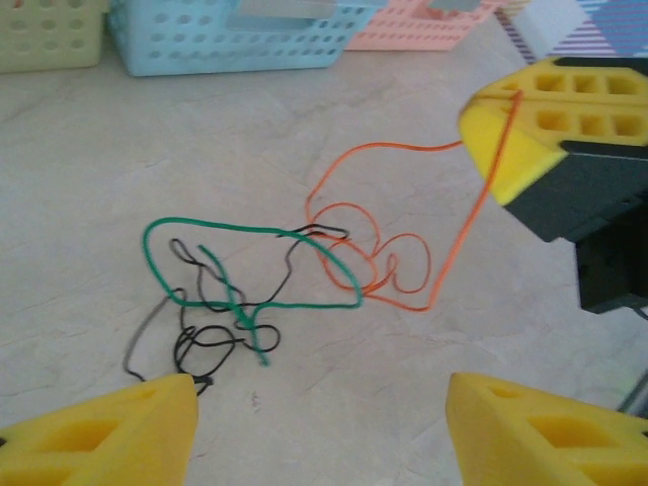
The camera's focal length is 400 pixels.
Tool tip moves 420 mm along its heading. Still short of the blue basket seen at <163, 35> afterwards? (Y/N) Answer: N
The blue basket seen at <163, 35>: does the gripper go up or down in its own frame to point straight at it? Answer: To aim directly at the blue basket seen at <163, 35>, the end effector must shift, in its own frame, up.
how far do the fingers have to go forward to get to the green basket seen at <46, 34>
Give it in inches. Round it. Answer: The green basket seen at <46, 34> is 8 in ahead.
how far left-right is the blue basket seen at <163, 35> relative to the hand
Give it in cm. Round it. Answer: My estimate is 10 cm to the left.
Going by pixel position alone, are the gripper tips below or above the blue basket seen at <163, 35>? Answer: The gripper tips appear below the blue basket seen at <163, 35> in the photo.
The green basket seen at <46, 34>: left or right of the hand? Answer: Hmm, left.
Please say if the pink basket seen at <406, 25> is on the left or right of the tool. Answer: That's right.
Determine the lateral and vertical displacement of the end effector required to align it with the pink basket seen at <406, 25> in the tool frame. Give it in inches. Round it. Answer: To center the pink basket seen at <406, 25> on the tool axis, the gripper moves 4 in to the right and 4 in up.
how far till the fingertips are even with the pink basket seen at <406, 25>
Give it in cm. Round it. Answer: I'd say 39 cm.
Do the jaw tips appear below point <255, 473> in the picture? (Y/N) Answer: N.
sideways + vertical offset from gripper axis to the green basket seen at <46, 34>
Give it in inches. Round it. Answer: In the gripper frame, pointing the fingers straight at the green basket seen at <46, 34> calls for a shift of 6 in to the left and 3 in up.
